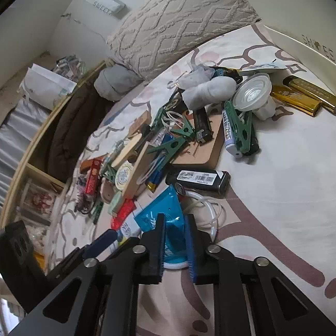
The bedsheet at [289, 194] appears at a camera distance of 0.093 m.
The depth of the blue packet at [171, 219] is 0.133 m.
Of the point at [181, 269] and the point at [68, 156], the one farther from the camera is the point at [68, 156].
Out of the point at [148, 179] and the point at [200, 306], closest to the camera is the point at [200, 306].
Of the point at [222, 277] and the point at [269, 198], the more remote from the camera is the point at [269, 198].
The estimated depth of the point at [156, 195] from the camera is 0.215 m.
